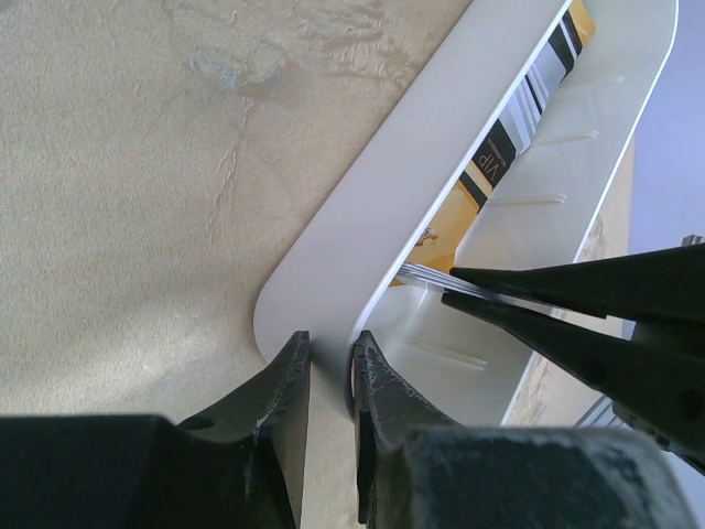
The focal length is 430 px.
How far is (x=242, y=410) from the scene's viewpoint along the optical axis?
0.079 metres

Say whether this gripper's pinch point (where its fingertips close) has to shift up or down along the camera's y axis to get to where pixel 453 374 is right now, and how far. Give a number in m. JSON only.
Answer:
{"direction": "down", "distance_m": 0.030}

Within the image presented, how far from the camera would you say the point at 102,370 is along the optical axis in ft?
0.520

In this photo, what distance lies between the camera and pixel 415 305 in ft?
0.842

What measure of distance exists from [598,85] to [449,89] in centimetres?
14.6

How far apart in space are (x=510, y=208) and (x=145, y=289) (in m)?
0.207

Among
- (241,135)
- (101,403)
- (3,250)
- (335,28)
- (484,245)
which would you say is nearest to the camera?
(3,250)

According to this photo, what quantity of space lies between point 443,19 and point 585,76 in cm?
11.6

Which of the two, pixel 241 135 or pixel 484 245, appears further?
pixel 484 245

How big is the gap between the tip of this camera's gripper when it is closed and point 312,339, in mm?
8

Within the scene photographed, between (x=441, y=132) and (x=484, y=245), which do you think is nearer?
(x=441, y=132)

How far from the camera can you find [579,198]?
0.238 m

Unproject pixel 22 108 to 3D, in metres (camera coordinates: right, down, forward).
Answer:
(-0.106, -0.050, 0.133)

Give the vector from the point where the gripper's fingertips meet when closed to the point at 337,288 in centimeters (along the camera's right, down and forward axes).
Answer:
(0.1, -1.8, 0.5)

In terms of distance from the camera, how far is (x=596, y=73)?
0.948 feet

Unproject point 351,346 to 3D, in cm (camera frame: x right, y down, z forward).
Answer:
(-0.2, 2.4, 13.3)

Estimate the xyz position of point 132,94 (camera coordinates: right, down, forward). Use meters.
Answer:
(-0.081, -0.063, 0.153)

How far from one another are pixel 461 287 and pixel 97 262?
140 millimetres

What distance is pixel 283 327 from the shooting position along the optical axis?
0.546ft

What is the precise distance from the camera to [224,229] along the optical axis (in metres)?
0.182

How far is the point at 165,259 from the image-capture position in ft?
0.552

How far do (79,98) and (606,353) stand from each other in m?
0.189

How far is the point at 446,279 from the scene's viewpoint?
7.02 inches

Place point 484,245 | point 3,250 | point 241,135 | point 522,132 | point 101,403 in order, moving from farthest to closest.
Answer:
point 522,132, point 484,245, point 241,135, point 101,403, point 3,250

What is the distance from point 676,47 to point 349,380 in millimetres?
550

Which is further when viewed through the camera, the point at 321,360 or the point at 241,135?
the point at 241,135

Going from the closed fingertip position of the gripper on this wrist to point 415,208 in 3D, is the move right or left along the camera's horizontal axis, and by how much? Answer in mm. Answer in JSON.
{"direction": "right", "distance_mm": 29}
